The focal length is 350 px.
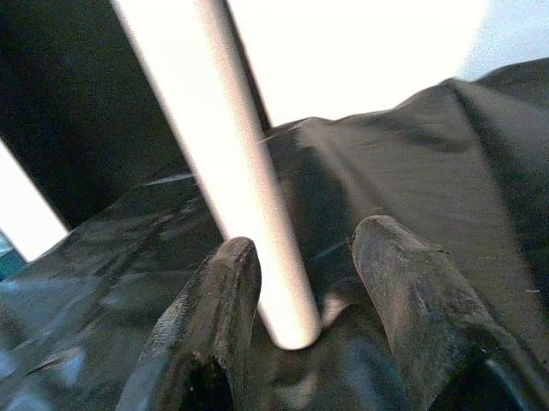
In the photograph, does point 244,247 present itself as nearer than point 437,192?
Yes

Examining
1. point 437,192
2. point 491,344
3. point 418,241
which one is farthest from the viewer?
point 437,192

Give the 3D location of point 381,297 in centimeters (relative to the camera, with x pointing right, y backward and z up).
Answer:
(2.6, -8.8, -2.3)

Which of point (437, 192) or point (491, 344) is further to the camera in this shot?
point (437, 192)

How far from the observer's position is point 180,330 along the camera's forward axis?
0.204ft

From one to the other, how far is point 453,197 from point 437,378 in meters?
0.22

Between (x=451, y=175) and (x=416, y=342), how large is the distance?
0.816ft

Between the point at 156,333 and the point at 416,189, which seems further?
the point at 416,189

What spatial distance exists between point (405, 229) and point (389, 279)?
0.01 m

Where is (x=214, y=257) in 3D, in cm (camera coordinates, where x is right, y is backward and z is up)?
(-1.5, -8.2, -1.2)

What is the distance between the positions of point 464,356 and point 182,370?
4.6 cm

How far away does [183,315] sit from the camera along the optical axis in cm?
6.4

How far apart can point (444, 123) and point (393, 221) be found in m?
0.31

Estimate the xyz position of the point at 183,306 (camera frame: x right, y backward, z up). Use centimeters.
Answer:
(-1.8, -6.6, -1.9)

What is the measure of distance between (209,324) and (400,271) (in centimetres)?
4.1

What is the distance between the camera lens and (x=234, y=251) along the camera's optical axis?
0.08 m

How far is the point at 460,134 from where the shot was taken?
33.3 cm

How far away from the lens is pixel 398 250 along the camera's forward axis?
0.08m

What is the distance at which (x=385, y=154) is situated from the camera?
36.1 cm

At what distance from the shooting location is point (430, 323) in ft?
0.21

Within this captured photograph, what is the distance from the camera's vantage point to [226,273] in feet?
0.24

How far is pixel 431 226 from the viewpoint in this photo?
23.7 centimetres

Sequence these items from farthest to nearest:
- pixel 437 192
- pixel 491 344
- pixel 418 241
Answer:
pixel 437 192 > pixel 418 241 > pixel 491 344
